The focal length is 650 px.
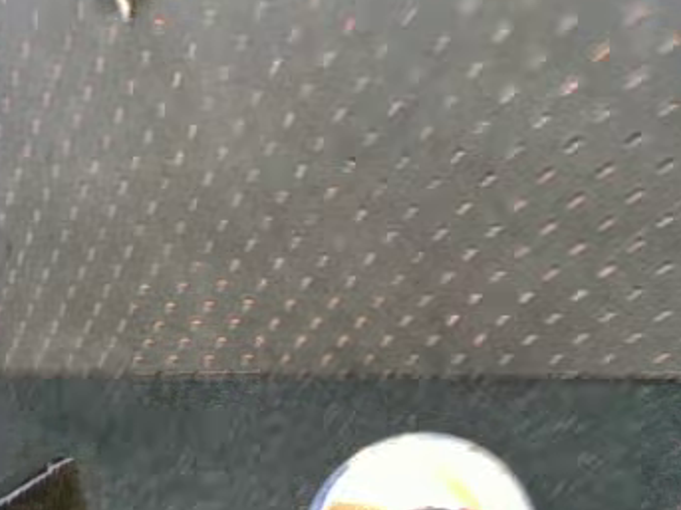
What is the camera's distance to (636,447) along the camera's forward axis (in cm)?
29.5

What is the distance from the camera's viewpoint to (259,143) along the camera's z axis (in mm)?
319

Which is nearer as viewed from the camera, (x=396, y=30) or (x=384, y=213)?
(x=396, y=30)

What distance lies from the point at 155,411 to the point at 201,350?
0.151ft

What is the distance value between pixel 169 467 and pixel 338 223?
0.547ft

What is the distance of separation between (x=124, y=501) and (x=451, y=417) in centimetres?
18.1

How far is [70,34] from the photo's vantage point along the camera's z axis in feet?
1.052

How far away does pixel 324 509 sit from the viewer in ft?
0.861

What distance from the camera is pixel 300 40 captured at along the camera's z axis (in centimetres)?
28.7

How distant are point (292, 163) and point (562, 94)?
0.424 ft

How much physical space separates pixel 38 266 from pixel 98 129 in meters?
0.112

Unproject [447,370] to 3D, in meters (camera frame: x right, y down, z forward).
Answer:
(0.060, 0.064, 0.357)

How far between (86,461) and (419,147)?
0.871ft

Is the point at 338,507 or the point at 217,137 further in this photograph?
the point at 217,137

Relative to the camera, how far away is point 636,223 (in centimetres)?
28.2

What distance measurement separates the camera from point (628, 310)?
0.305 m

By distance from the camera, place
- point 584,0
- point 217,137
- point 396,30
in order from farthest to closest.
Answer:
point 217,137 > point 396,30 > point 584,0

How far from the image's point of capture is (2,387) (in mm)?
460

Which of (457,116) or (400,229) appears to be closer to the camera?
(457,116)

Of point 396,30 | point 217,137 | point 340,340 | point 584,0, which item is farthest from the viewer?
point 340,340

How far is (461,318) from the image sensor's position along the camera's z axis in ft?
1.103

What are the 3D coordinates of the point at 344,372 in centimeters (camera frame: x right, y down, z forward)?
(0.3, 6.9, 38.0)

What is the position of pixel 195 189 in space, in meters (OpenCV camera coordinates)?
(-0.075, -0.034, 0.345)
